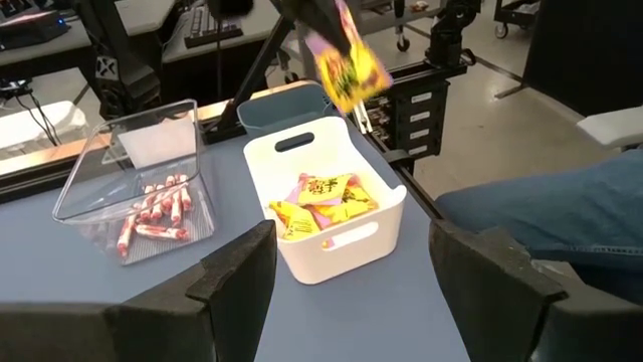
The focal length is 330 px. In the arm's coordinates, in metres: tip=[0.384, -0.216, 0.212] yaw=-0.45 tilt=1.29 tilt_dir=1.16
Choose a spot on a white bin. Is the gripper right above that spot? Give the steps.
White bin: at (327, 202)
Spot straight below the gripper: below the image
Offset right in the image ≈ -0.031 m
Offset up in the image ≈ 0.236 m
Image right, in the arm's axes = (cos(yaw), sin(yaw)) = (cos(-0.45), sin(-0.45)) = (0.900, -0.435)
Image up, in the arm's axes = (-sin(yaw), cos(yaw)) = (0.435, 0.900)
Move = offset right × image right + offset up × image up = -0.031 × (0.900, -0.435) + 0.236 × (0.435, 0.900) = (0.075, 0.226) m
Goal = tip + move = (0.384, -0.216) + (0.075, 0.226) = (0.459, 0.010) m
Distance to move = √(0.075² + 0.226²) = 0.238 m
Lined up (within 0.02 m)? 0.238 ≥ 0.02, so no
